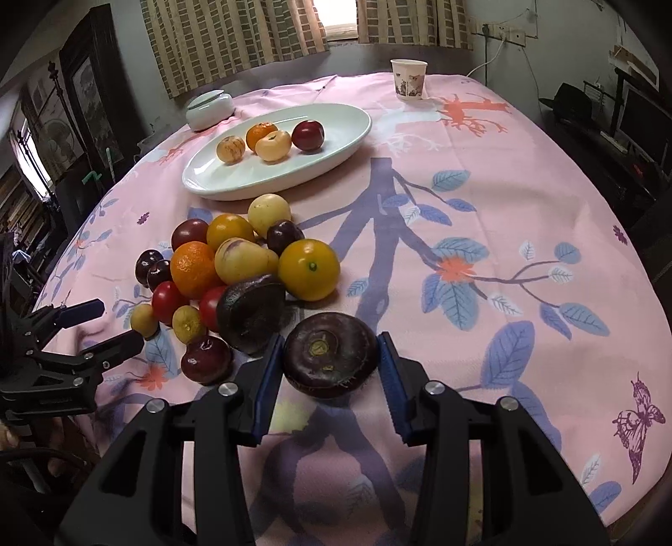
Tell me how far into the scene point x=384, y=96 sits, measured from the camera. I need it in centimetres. 43
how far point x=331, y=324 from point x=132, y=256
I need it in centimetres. 28
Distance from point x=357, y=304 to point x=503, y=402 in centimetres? 11
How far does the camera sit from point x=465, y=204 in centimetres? 20
